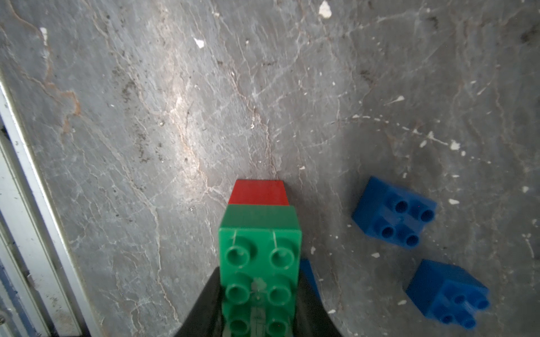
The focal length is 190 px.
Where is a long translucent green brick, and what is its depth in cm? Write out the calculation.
Location: (259, 230)
Endpoints: (220, 269), (298, 272)
Size in the image = √((298 - 220)² + (272 - 269)²) = 78 px
Real size ≈ 3.0 cm
Depth = focal length · real size / size in the image = 190 · 3.0 / 78 = 7.3 cm
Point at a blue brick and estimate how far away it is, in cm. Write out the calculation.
Location: (449, 295)
Endpoints: (435, 319), (463, 269)
Size in the image = √((463 - 435)² + (319 - 269)²) = 57 px
Real size ≈ 4.0 cm
Depth = focal length · real size / size in the image = 190 · 4.0 / 57 = 13.3 cm
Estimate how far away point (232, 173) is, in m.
0.129
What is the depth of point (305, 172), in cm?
12.8
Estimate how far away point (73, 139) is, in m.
0.127
